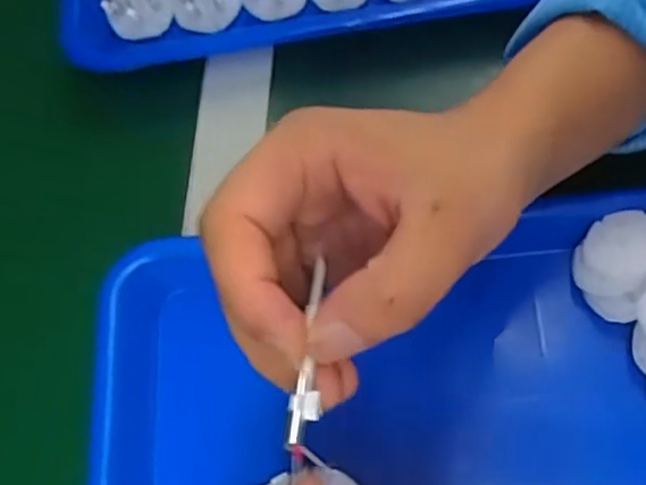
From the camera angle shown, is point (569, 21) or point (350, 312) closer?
point (350, 312)

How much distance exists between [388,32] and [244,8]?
8.9cm

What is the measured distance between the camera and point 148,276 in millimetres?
360

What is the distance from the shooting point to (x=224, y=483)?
15.27 inches

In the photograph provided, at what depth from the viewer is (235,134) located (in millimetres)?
434

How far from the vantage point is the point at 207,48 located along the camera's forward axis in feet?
1.340

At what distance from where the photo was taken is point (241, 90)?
432mm

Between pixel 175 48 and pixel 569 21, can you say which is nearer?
pixel 569 21

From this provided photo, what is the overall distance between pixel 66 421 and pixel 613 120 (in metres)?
0.697

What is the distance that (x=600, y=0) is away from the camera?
277 mm

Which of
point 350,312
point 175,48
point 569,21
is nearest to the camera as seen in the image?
point 350,312

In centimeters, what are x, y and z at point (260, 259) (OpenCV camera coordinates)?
(-1.7, 0.5, 21.1)

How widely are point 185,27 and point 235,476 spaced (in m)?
0.265

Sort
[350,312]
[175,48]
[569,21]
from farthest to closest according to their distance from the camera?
[175,48] > [569,21] > [350,312]

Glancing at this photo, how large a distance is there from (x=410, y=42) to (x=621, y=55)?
0.543ft

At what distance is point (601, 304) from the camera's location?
31.9 centimetres

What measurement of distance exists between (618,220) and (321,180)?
0.567 ft

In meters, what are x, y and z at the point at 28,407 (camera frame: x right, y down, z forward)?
(-0.304, 0.177, 0.795)

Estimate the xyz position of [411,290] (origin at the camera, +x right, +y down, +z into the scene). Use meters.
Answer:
(0.027, 0.014, 0.201)

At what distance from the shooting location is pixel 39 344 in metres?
0.809

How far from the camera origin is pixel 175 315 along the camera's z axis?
376mm

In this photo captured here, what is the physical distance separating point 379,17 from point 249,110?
0.097 metres
